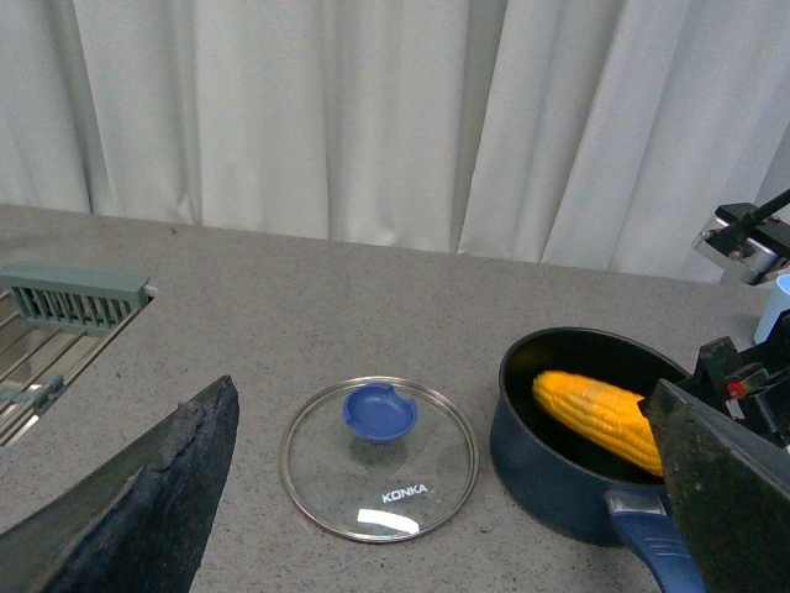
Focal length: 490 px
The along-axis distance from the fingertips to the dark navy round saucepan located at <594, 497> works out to 14.1cm.
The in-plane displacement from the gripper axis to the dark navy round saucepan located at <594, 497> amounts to 12.5cm right and 21.1cm down.
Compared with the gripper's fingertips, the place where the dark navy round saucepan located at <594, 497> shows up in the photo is lower.
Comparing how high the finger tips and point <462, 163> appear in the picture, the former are lower.
